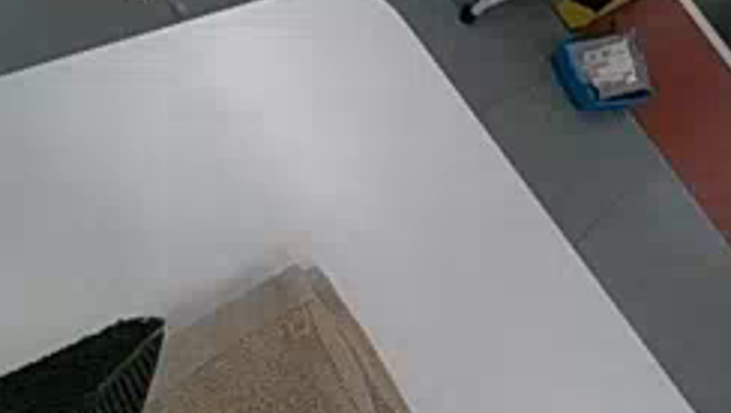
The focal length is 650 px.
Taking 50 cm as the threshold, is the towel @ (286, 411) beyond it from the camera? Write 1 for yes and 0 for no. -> 0
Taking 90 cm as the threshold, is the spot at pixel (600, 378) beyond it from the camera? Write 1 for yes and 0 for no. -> 0
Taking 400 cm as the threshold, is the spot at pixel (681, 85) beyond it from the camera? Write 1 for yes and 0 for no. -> 0
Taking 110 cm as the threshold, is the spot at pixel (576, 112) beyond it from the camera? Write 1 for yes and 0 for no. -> 1
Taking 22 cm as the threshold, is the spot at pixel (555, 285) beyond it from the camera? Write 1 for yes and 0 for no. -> 1
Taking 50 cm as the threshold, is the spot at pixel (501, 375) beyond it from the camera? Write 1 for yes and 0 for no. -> 0
